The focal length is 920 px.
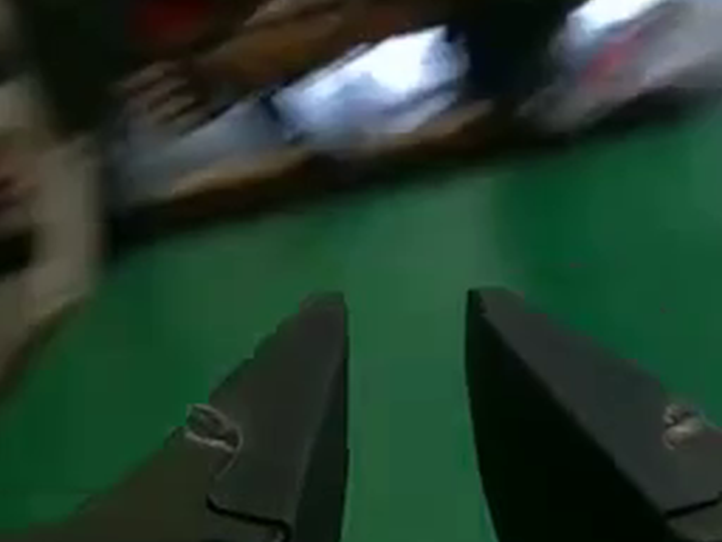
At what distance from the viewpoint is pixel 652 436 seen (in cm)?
7.3

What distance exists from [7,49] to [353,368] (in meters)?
0.45

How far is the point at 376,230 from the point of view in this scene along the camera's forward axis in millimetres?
728

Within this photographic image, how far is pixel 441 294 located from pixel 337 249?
142mm

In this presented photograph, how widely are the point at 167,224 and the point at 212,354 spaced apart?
0.923ft

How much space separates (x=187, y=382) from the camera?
564mm

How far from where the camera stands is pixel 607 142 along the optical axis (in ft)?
2.57

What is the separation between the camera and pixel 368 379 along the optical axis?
1.677ft

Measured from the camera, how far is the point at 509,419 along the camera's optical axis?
97 mm

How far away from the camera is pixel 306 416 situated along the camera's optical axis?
0.249ft

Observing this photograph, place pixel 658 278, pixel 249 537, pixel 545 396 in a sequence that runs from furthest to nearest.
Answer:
1. pixel 658 278
2. pixel 545 396
3. pixel 249 537

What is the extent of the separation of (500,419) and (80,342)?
0.61m

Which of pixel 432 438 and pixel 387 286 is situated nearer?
pixel 432 438

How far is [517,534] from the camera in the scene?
0.319ft

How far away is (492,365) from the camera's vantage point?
0.335 feet

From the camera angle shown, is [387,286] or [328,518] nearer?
[328,518]

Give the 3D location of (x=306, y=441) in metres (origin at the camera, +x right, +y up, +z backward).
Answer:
(-0.004, -0.013, -0.072)

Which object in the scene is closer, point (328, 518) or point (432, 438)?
point (328, 518)

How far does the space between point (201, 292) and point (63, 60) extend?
0.827 ft

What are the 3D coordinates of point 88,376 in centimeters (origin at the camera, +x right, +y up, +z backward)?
(-17.8, -6.9, -60.6)

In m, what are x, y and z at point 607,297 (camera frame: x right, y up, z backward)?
(0.140, -0.015, -0.529)

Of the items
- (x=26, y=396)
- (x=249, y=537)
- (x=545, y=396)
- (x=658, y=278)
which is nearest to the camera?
(x=249, y=537)

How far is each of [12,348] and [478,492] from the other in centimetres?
41.7
